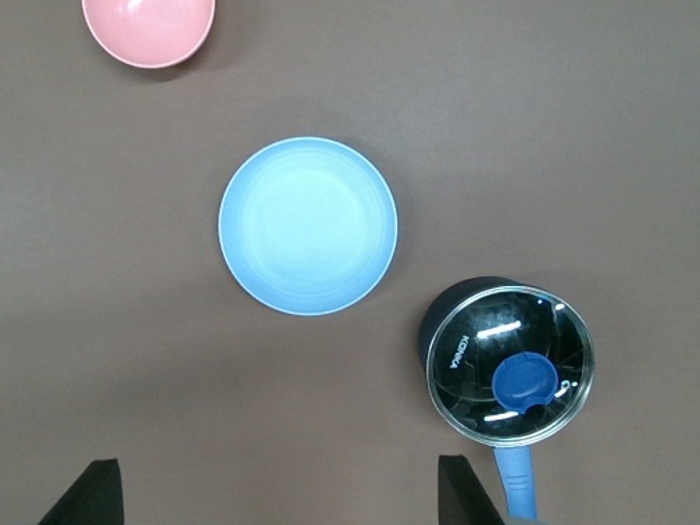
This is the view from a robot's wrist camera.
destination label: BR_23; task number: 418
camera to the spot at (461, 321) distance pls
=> 544 mm.
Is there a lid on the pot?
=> Yes, a clear one.
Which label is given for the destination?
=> The destination label is BR_23.
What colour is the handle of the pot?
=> The pot's handle is blue.
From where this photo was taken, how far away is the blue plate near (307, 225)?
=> 618 mm.
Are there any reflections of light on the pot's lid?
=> Yes, bright streaks of light are reflected on the lid.
